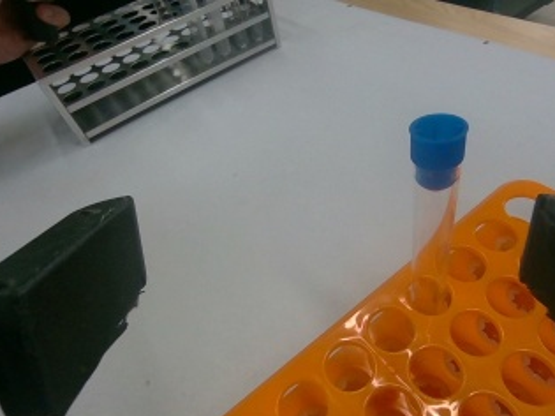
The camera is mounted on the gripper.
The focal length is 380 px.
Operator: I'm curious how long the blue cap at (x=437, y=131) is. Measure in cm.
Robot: 2.2 cm.
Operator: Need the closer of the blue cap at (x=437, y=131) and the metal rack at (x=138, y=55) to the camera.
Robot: The blue cap.
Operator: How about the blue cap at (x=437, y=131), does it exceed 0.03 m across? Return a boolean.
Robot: False
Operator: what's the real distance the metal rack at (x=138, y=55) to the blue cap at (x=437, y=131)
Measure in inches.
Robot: 14.3 in.
